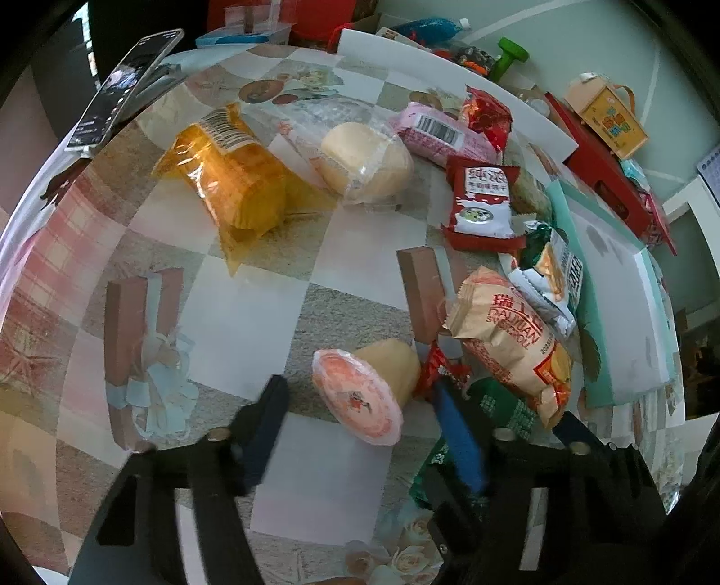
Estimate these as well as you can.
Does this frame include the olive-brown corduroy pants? No.
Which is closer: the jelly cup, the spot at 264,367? The jelly cup.
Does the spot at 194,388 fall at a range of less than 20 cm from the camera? Yes.
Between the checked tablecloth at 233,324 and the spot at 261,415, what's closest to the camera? The spot at 261,415.
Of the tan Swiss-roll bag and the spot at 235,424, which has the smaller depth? The spot at 235,424.
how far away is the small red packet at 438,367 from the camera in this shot Approximately 13.2 cm.
